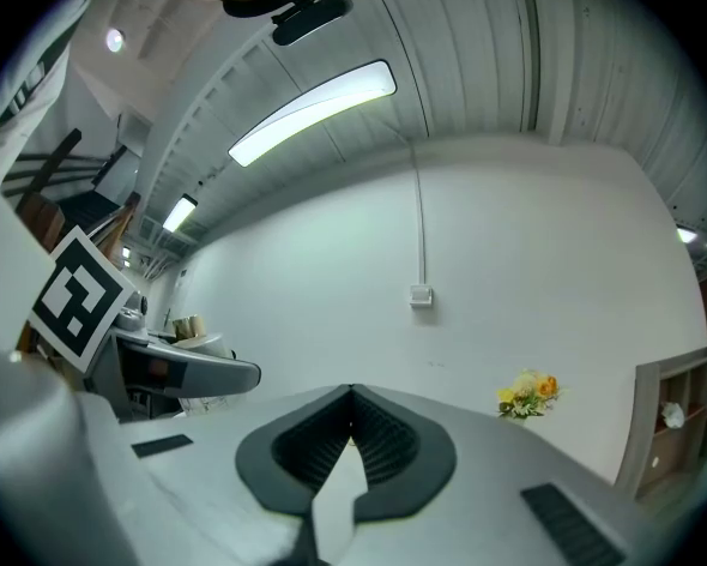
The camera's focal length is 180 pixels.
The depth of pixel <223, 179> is 155.1 centimeters.
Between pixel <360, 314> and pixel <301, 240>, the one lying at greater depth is pixel <301, 240>.
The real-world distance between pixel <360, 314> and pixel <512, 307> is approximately 62.3 centimeters.
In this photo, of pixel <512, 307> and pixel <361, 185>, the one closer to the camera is pixel <512, 307>.
